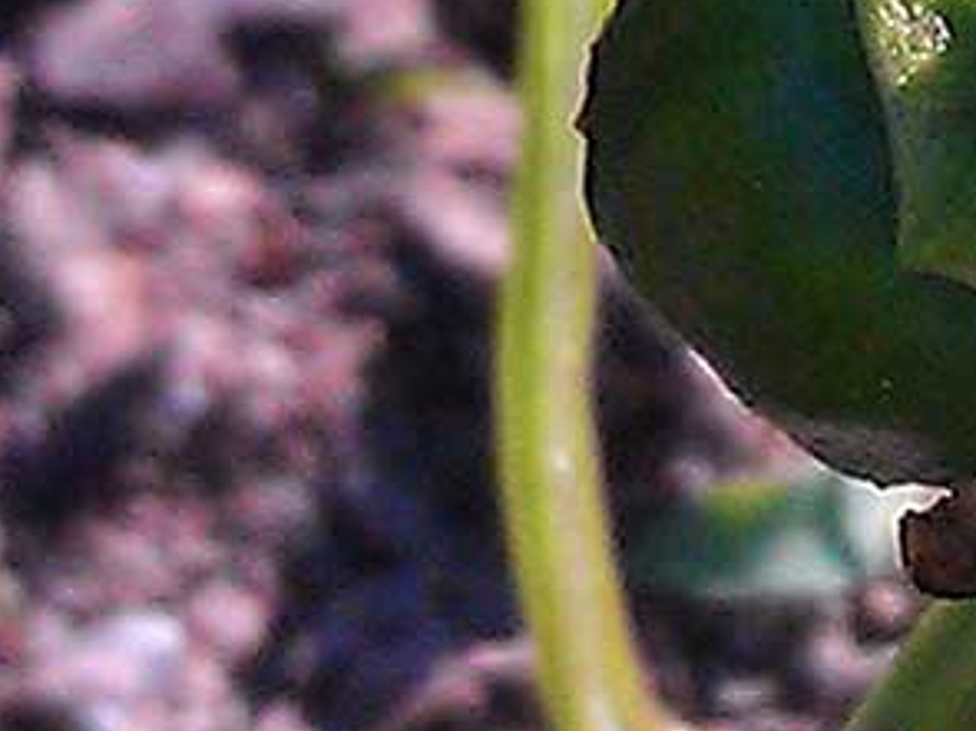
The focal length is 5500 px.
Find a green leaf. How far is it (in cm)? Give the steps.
Pixel: (772, 540)
Endpoints: (633, 560), (894, 524)
Apparent size = sqrt((894 - 633)^2 + (560 - 524)^2) = 263 px
Physical size: about 1.2 cm
Depth = focal length * physical size / apparent size = 5500 * 1.2 / 263 = 25.1 cm
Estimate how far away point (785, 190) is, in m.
0.148
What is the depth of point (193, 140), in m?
0.271
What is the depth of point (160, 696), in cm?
24.9
